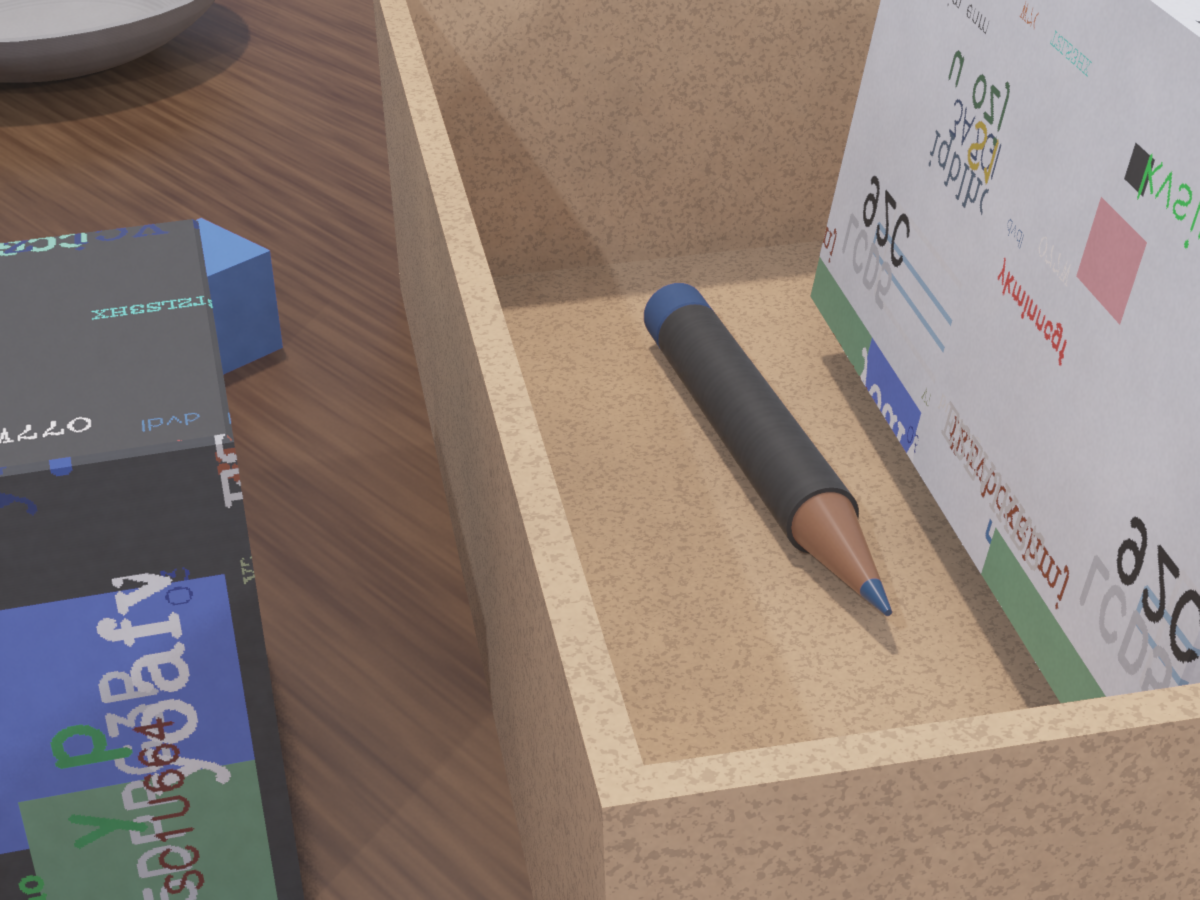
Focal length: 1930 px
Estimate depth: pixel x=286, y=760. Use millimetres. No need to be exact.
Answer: Looks like 300 mm.
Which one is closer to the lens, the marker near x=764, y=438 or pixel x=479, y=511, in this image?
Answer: It looks like pixel x=479, y=511 is nearer.
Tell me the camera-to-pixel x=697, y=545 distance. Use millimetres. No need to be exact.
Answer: About 341 mm.
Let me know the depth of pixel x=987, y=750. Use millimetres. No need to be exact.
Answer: Close to 183 mm.
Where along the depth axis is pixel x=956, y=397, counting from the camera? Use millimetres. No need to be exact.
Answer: I'd estimate 321 mm.
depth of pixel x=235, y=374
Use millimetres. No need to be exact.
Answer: Maybe 405 mm.
